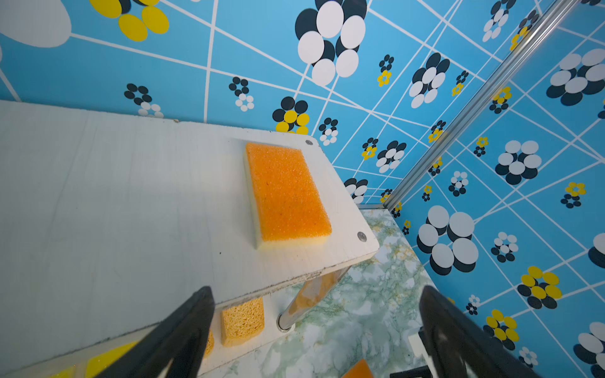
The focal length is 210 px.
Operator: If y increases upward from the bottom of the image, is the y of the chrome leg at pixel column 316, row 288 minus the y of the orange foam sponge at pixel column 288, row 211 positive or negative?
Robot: negative
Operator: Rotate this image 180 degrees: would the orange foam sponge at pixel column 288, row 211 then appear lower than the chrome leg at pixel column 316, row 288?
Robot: yes
